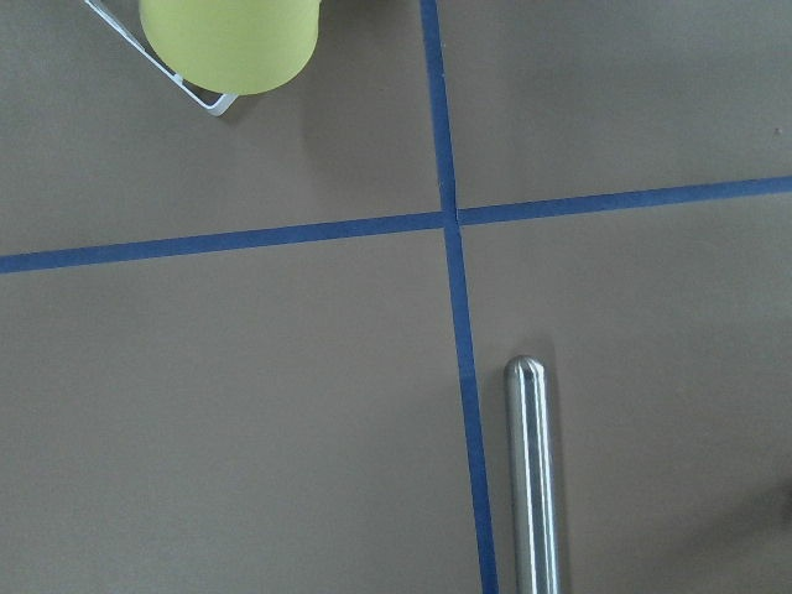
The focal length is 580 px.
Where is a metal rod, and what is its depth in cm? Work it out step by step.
Pixel: (535, 483)
Edges: (511, 476), (553, 473)
Span in pixels = sqrt((553 - 511)^2 + (476 - 473)^2) = 42 px
Actual span: about 2.5 cm
Distance from the camera = focal length * actual span / span in pixels = 580 * 2.5 / 42 = 34.5 cm
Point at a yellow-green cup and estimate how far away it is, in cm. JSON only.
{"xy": [229, 43], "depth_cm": 22.3}
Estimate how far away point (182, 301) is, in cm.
32.7
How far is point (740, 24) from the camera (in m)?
0.343
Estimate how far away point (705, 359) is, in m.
0.345
